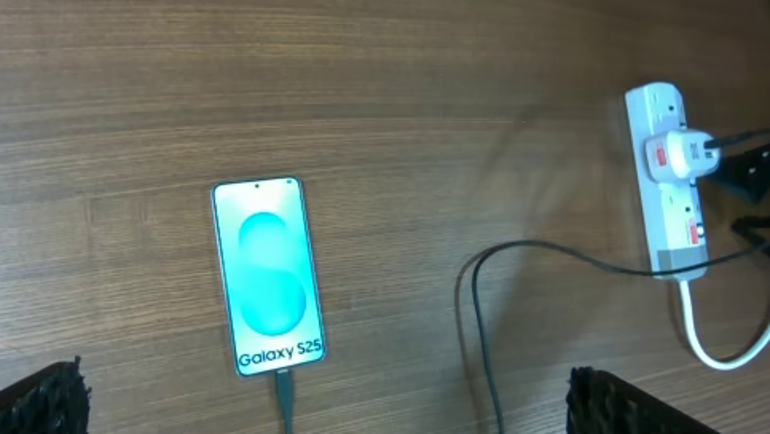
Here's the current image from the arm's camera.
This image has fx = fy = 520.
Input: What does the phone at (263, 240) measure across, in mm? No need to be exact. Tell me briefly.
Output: About 70 millimeters.
